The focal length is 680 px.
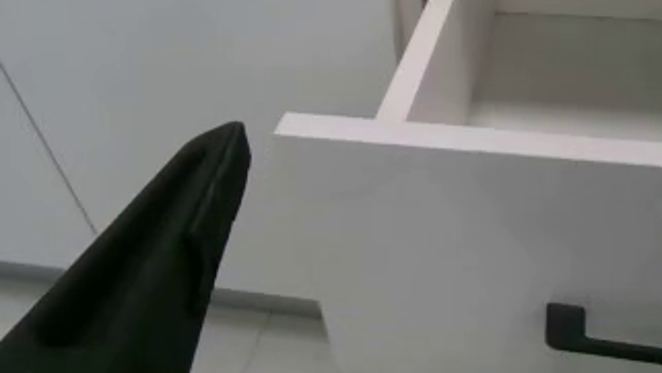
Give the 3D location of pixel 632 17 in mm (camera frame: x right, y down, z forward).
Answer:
(313, -177, 662)

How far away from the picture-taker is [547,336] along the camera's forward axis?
0.343 meters

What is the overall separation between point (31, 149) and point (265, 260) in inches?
10.38

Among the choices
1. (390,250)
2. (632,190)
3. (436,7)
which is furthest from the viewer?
(436,7)

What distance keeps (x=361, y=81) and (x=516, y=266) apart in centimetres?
28.0

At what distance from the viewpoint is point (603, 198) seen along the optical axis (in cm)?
28.3

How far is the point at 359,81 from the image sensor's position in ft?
1.873

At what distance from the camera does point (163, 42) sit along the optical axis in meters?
0.616

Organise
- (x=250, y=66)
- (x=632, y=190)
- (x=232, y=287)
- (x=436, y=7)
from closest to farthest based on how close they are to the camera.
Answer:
(x=632, y=190) → (x=436, y=7) → (x=250, y=66) → (x=232, y=287)

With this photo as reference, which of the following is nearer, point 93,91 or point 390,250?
point 390,250

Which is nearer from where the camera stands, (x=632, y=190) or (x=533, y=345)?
(x=632, y=190)

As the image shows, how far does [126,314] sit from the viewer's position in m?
0.090

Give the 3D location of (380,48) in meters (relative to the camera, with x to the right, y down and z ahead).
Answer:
(0.041, -0.110, 0.543)

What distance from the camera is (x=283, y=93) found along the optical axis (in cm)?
60.8

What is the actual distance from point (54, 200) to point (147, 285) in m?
0.774

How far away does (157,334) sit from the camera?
0.096 metres

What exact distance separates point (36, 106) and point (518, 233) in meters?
0.561

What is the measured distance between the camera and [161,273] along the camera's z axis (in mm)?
97

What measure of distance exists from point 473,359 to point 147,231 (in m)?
0.333

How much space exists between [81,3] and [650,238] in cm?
51.1

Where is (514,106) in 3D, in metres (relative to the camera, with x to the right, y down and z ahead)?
(0.166, -0.072, 0.591)

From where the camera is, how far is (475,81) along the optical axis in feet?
2.016

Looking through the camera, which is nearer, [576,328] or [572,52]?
[576,328]
